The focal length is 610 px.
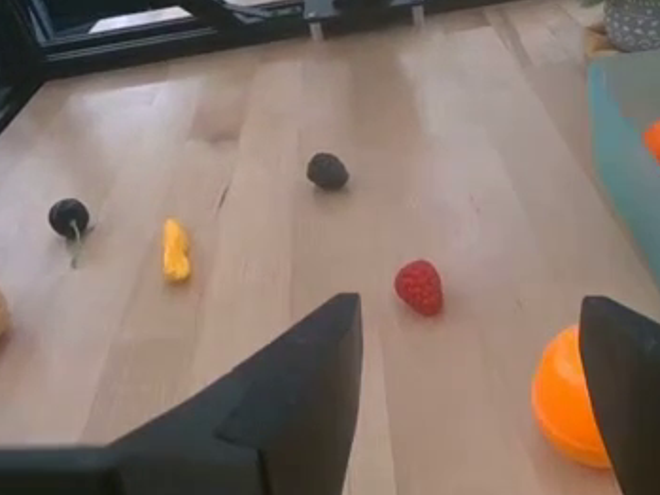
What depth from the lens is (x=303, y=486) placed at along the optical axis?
72mm

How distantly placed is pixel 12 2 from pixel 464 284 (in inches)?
22.16

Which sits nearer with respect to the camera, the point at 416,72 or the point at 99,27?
the point at 416,72

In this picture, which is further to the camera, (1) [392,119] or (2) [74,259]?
(1) [392,119]

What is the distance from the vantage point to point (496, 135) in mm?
431

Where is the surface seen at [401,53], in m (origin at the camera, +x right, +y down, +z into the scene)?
(0.070, -0.185, 0.573)

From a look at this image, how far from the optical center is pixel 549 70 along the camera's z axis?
1.600ft

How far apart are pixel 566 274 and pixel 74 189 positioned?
369 mm

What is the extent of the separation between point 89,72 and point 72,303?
38.6 centimetres

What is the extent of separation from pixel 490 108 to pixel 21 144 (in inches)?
16.15

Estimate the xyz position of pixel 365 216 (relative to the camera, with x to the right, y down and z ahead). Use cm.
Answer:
(2.4, -2.0, 38.8)

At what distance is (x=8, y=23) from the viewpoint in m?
0.648

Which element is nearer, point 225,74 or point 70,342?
point 70,342

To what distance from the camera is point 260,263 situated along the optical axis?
37.5cm

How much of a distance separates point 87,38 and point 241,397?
0.726m

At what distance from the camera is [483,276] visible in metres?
0.325

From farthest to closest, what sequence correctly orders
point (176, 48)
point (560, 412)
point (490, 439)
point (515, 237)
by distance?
point (176, 48), point (515, 237), point (490, 439), point (560, 412)

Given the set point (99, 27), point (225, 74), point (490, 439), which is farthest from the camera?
point (99, 27)

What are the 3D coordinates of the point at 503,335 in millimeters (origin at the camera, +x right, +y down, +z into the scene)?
(85, 43, 291)

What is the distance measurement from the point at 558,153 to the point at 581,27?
22.5 centimetres

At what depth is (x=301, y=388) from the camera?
0.071m

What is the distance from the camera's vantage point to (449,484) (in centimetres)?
24.1

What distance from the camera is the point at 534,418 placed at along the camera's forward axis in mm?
253
